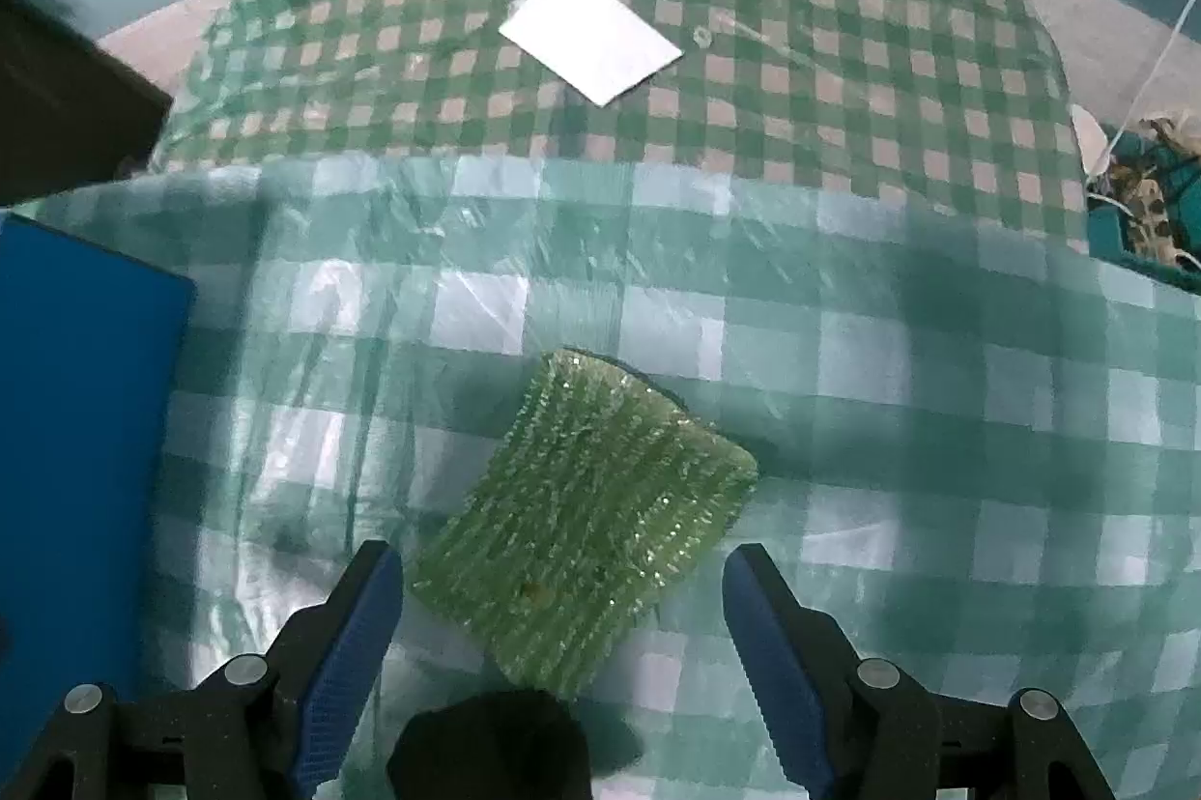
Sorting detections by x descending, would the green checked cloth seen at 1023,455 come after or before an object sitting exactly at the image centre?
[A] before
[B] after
A

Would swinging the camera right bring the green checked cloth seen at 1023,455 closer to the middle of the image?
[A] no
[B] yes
B

